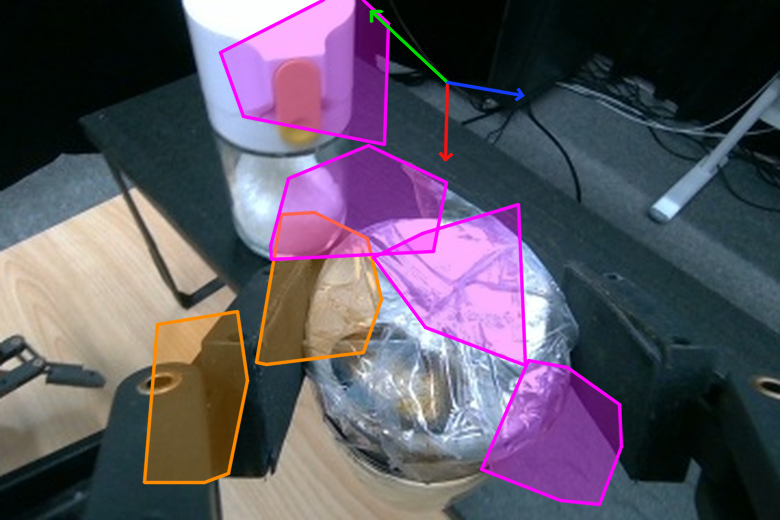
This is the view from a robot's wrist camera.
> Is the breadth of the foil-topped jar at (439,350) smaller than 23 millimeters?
no
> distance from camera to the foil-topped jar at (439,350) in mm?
79 millimeters
